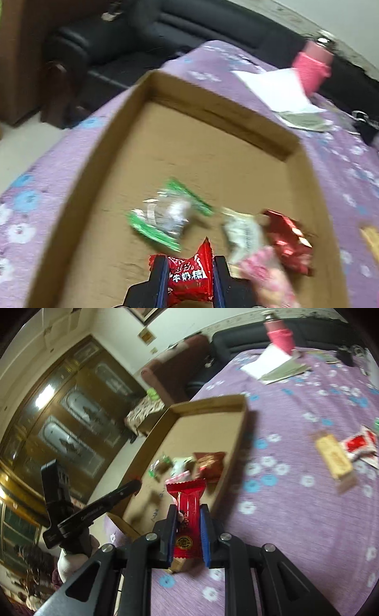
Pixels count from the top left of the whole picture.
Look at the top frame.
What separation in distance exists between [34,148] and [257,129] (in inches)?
48.94

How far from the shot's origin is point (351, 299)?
198 millimetres

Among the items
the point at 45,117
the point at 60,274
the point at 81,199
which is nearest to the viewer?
the point at 60,274

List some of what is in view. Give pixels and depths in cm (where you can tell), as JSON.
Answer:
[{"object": "red milk-candy packet", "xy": [188, 277], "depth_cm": 11.0}, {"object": "pale packet", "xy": [243, 235], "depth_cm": 17.4}, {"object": "red foil snack", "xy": [288, 240], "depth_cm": 18.8}, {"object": "black sofa", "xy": [191, 19], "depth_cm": 142.2}, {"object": "green-edged clear packet", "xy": [168, 214]}, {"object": "pink packet", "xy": [276, 285], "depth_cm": 15.1}]

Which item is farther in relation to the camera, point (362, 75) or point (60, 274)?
point (362, 75)

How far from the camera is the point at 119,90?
1111mm

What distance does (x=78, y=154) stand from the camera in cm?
20.6

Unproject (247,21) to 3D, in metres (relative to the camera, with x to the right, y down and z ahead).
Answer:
(0.337, -0.810, 1.388)

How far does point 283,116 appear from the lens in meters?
0.44

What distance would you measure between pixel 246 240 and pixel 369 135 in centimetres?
63.8

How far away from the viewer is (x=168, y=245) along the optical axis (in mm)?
155

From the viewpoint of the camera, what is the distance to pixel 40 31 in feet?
3.29

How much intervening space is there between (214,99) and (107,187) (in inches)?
6.53

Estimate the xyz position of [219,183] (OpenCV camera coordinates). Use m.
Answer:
(0.027, 0.027, 0.238)

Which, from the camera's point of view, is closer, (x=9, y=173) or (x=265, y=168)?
(x=265, y=168)

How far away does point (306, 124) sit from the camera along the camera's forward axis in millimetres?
462

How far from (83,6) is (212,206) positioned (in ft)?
4.62

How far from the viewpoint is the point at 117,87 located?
1.11 meters
